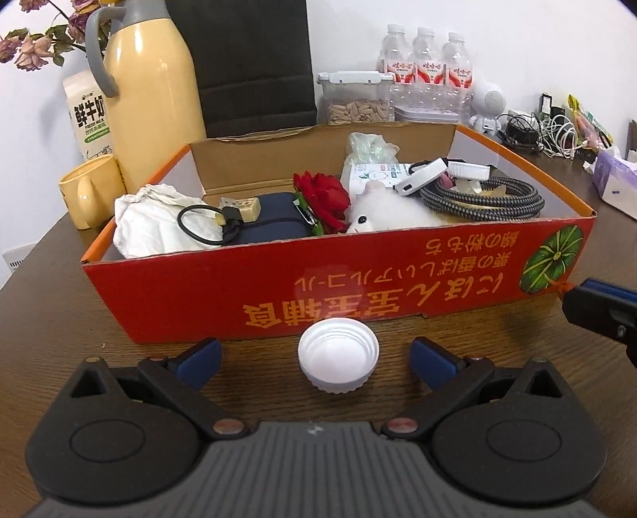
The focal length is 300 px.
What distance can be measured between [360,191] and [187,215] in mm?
132

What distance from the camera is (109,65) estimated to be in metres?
0.240

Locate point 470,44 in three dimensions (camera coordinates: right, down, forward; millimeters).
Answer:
(328, -472, 435)

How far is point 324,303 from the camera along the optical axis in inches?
6.09

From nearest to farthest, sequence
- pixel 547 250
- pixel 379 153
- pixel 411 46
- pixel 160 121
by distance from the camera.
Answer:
pixel 547 250
pixel 379 153
pixel 160 121
pixel 411 46

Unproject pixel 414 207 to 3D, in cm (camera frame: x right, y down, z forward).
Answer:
(6.4, -3.8, 18.4)

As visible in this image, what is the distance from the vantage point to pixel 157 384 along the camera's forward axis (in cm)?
7.3

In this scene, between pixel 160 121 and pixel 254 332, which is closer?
pixel 254 332

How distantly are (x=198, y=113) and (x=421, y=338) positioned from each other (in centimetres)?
39.9

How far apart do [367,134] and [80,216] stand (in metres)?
0.385

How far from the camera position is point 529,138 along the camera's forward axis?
0.479 m

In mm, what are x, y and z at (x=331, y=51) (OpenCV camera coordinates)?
(28, -412, 464)

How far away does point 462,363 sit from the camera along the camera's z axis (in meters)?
0.097

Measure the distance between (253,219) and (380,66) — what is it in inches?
18.08

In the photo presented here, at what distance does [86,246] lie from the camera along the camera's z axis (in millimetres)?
284

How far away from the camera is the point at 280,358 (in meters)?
0.162

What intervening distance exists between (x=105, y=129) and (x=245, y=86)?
254mm

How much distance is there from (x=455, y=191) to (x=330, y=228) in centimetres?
9.3

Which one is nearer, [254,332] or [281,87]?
[254,332]

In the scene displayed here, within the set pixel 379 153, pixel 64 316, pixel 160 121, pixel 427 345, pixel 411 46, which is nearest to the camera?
pixel 427 345

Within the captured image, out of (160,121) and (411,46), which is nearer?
(160,121)

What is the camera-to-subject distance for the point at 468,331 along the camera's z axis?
166 millimetres

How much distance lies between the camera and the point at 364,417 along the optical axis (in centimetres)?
13.2
